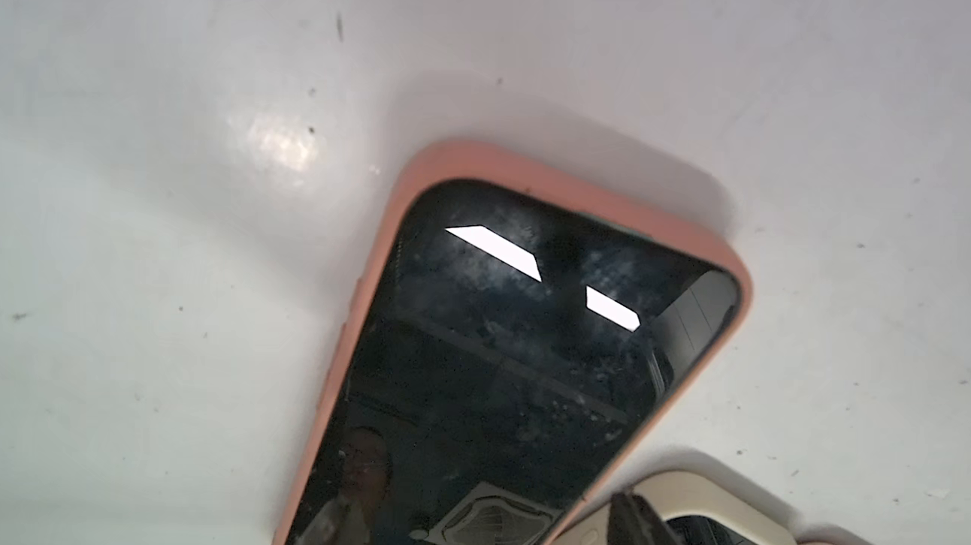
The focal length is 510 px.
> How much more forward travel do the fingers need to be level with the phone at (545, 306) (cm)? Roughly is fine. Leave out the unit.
2
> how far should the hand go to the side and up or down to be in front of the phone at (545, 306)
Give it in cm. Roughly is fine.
right by 2, up by 3
